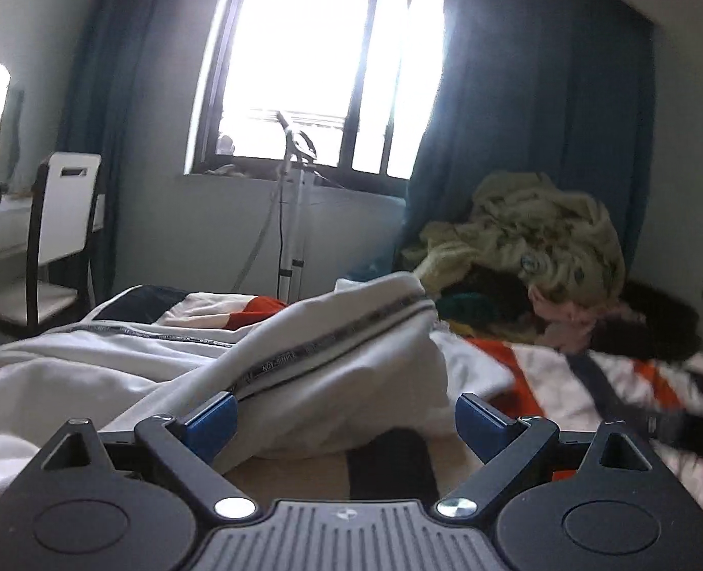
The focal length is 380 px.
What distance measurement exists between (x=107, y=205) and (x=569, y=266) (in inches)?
81.84

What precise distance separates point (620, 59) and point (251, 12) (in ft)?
6.712

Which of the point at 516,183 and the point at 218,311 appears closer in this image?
the point at 218,311

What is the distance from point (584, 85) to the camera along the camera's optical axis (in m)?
1.519

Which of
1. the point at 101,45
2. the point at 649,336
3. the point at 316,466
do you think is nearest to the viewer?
the point at 316,466

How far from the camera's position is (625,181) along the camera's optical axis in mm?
1638

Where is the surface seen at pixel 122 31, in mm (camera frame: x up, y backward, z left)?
(1364, -1394, 1189)

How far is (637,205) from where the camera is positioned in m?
1.673

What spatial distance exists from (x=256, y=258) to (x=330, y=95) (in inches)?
35.31

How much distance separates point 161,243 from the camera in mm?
1703

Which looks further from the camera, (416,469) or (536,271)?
(536,271)

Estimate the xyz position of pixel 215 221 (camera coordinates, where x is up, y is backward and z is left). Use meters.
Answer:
(0.305, -1.702, 0.637)

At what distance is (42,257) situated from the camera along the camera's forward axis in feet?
3.061

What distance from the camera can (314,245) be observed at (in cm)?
171.1

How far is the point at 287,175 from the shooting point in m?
1.443

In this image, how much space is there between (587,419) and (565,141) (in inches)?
65.24

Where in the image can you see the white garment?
[324,354]

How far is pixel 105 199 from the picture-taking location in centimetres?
155.5
